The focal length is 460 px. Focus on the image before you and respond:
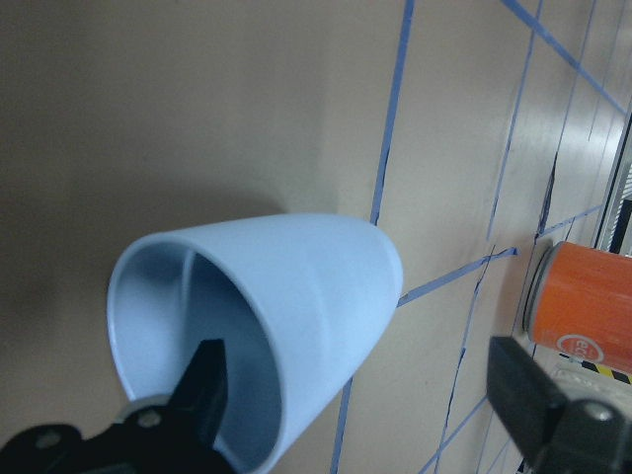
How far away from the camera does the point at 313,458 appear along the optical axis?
291 mm

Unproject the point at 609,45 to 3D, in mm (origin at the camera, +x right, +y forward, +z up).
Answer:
(509, 799, 335)

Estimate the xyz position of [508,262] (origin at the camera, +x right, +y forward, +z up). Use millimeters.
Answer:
(237, 576, -33)

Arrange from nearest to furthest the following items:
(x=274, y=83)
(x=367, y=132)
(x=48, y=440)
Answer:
1. (x=48, y=440)
2. (x=274, y=83)
3. (x=367, y=132)

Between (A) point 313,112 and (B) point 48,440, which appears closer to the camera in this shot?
(B) point 48,440

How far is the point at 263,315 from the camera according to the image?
5.10 inches

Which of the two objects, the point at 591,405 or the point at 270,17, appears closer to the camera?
the point at 591,405

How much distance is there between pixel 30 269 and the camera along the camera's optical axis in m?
0.128

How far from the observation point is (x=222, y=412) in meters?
0.124

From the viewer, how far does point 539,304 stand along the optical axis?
69.0 centimetres

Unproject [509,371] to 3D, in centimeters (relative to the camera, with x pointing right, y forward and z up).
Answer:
(5.3, 12.8, -3.8)

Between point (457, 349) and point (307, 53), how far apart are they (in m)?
0.383

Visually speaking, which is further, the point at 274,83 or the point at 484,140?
the point at 484,140

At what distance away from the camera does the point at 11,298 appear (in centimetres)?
12.6

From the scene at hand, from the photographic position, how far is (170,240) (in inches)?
5.59

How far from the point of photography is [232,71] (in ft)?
0.550

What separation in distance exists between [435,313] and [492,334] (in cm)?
22.3

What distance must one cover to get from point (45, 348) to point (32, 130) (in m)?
0.064

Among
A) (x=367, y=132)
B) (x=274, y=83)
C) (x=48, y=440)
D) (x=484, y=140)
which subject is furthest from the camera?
(x=484, y=140)

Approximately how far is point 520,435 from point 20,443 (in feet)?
0.381

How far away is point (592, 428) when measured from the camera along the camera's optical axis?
0.097 meters

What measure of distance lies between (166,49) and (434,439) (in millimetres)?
483

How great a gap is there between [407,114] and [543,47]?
0.308m
